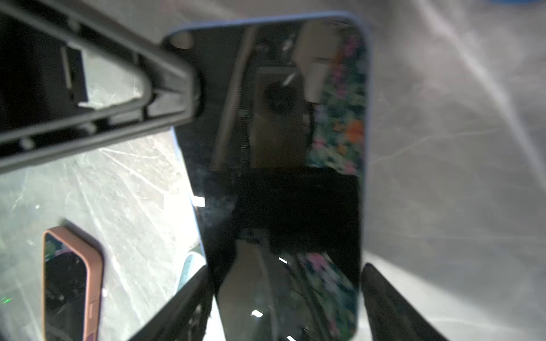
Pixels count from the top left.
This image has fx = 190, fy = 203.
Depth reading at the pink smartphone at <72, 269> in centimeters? 18.3 cm.
